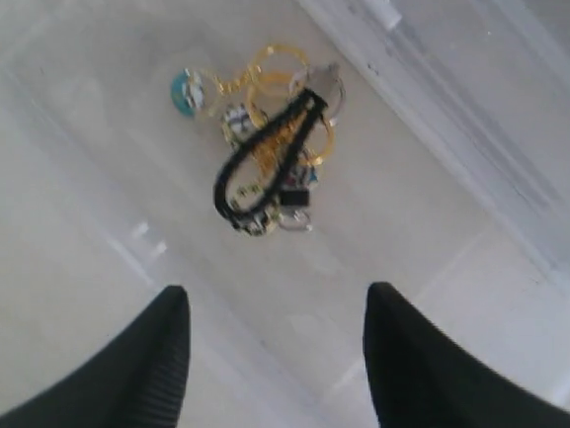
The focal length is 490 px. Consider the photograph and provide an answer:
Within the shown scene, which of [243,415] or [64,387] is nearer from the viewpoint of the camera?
[64,387]

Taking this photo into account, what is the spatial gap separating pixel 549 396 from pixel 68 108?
298 millimetres

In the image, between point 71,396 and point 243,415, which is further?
point 243,415

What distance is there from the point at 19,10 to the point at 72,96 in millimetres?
51

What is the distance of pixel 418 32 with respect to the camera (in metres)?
0.267

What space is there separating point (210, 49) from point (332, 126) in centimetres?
7.7

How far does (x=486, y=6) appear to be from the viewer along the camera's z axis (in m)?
0.271

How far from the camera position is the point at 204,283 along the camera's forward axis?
25.8 centimetres

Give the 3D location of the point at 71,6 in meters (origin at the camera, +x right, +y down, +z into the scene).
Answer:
(-0.111, -0.108, 0.249)

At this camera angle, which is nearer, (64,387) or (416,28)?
(64,387)

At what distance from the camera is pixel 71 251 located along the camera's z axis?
0.251 metres

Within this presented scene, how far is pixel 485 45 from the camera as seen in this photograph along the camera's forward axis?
271 millimetres

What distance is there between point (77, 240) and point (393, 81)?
0.186 meters

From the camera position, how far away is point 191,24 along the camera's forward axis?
25.6 centimetres

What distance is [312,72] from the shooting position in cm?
26.2

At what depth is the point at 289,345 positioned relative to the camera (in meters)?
0.261

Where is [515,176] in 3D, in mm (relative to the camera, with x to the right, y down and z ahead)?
(125, -21, 266)

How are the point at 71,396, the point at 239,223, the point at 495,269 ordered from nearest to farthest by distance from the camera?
the point at 71,396, the point at 239,223, the point at 495,269

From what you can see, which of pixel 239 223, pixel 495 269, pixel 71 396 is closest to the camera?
pixel 71 396

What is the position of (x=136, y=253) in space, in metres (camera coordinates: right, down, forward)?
(-0.077, 0.020, 0.255)

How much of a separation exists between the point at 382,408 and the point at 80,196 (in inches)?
7.79

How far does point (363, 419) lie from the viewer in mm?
263

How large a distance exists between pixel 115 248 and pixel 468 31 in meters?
0.226
